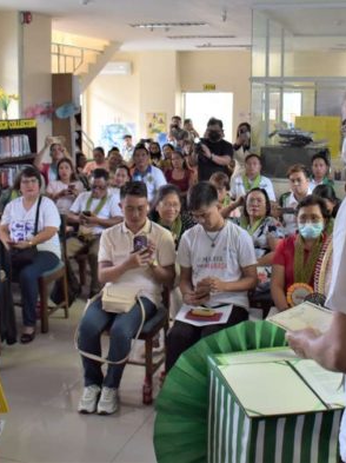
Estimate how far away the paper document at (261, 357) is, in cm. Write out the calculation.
Endpoints: (214, 359), (295, 353)
Real size ≈ 24.4 cm
Apparent size = √((295 - 214)² + (359 - 353)²) = 81 px
Focal length ≈ 680 px
Distance from the camera = focal length × real size / apparent size = 680 × 24.4 / 81 = 204.8 cm
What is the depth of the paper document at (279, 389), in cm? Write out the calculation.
Endpoints: (219, 367), (325, 409)
Real size ≈ 31.2 cm
Apparent size = √((325 - 219)² + (409 - 367)²) = 114 px
Distance from the camera = focal length × real size / apparent size = 680 × 31.2 / 114 = 186.1 cm
